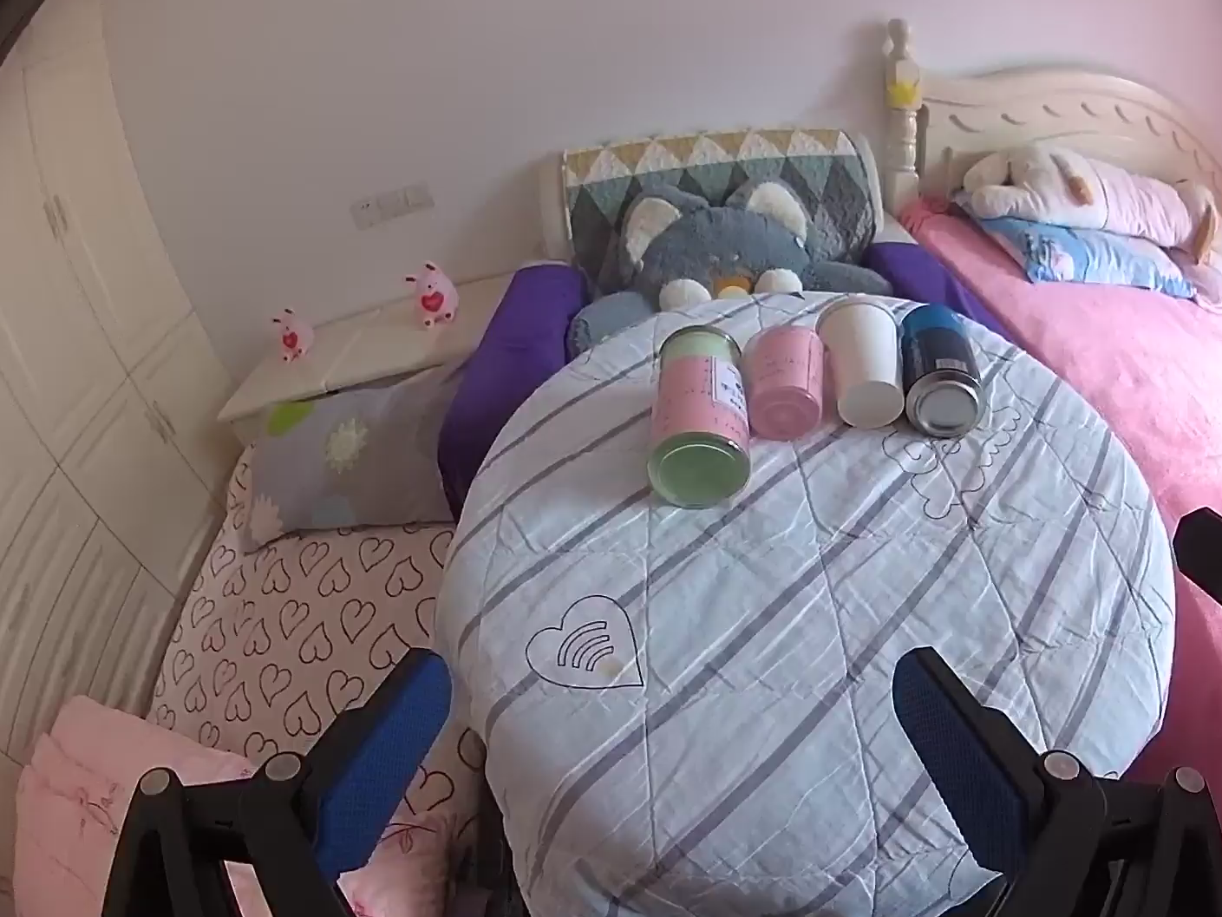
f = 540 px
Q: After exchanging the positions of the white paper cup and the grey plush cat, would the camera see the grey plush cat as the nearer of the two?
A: Yes.
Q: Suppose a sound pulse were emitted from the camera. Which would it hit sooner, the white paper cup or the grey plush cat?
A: The white paper cup.
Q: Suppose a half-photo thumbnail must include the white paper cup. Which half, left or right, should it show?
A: Right.
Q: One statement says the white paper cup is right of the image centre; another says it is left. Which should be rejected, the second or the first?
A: The second.
